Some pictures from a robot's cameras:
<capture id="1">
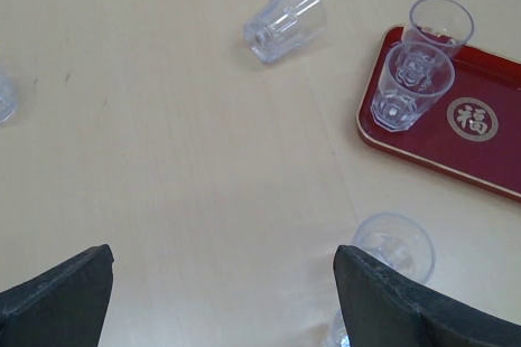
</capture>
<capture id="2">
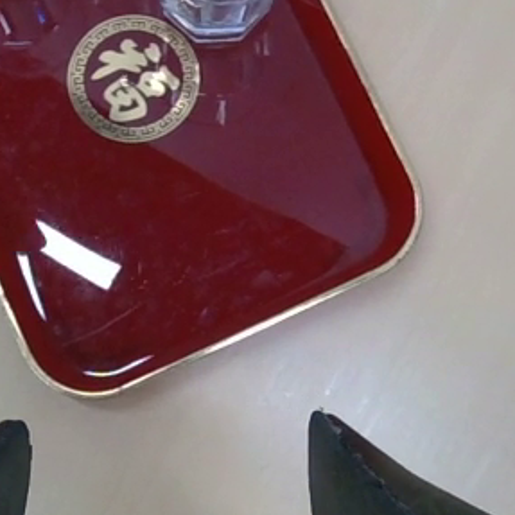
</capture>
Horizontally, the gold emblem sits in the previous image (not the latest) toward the right.
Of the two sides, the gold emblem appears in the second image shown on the left.
